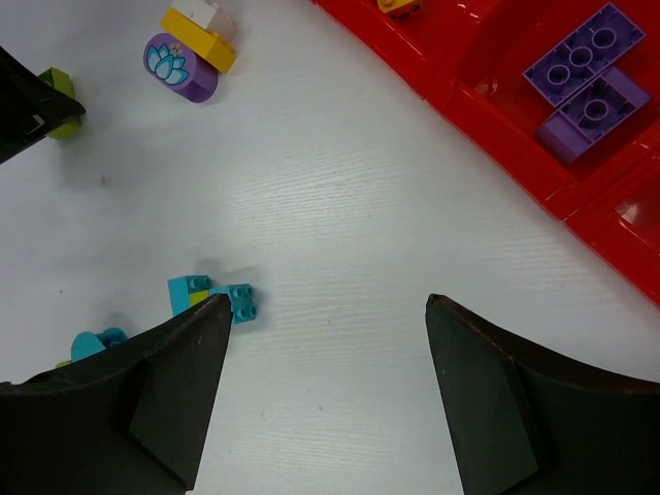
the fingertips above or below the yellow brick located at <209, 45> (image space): below
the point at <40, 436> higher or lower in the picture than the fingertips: lower
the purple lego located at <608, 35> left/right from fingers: right 17.4 centimetres
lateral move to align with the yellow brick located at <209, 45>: left 9.9 centimetres
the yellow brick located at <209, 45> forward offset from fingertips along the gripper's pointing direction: 26.3 centimetres
